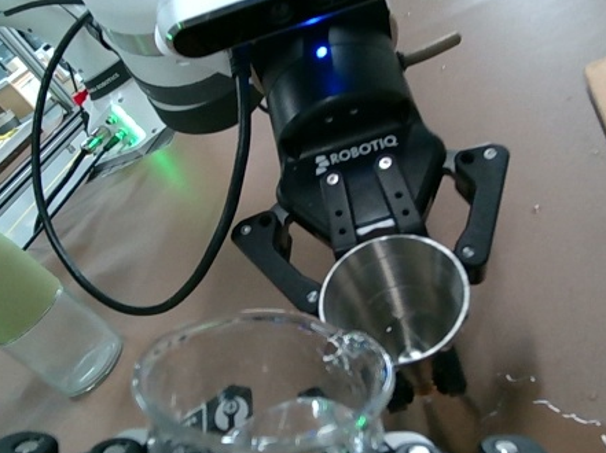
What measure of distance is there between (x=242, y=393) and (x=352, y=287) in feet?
0.234

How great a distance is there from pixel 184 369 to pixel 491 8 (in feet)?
2.117

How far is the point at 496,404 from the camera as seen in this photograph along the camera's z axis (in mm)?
275

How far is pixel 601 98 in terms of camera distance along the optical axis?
1.246 ft

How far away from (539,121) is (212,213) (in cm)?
36.8

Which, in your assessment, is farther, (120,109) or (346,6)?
(120,109)

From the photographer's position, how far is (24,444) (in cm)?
10.5

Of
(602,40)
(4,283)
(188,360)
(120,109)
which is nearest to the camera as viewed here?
(188,360)

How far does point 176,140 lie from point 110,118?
143 mm

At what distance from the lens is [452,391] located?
0.210 m

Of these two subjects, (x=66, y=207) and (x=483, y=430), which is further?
(x=66, y=207)

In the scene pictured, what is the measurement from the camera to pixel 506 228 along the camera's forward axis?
0.361m

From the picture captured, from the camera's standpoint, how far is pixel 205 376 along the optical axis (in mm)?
143

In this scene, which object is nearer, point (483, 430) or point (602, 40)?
point (483, 430)

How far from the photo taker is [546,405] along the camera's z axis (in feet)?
0.852

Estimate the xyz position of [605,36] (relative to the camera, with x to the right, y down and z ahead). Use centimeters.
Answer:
(27.4, -17.3, 46.8)

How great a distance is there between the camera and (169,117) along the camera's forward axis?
1.308ft

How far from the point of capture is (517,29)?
56.7cm

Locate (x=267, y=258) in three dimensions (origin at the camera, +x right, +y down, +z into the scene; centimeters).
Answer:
(-1.6, 1.5, 24.7)

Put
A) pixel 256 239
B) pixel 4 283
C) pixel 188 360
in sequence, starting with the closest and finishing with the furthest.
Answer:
pixel 188 360 → pixel 256 239 → pixel 4 283

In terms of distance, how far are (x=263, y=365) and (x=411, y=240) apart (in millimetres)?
76

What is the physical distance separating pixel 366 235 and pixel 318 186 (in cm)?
3.9

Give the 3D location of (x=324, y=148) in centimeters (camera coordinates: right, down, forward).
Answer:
(1.1, -3.8, 26.1)
